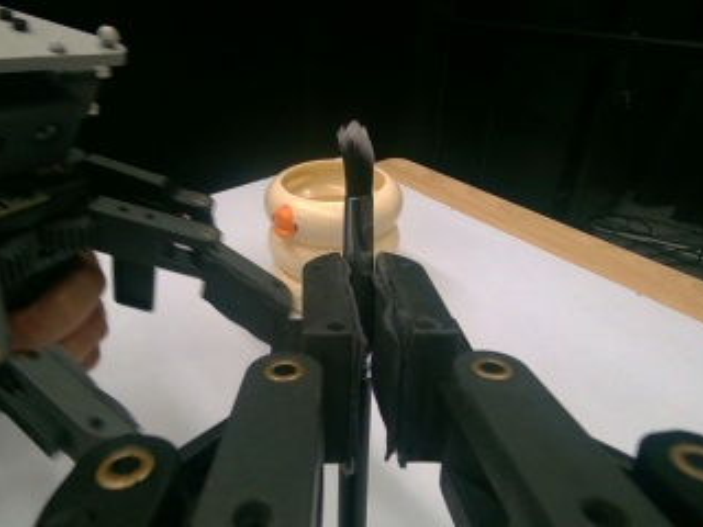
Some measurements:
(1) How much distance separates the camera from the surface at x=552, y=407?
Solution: approximately 6.3 cm
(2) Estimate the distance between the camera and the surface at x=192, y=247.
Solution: approximately 17.1 cm
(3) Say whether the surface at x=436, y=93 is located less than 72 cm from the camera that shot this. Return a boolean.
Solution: false
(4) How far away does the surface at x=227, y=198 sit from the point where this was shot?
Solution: approximately 54.9 cm
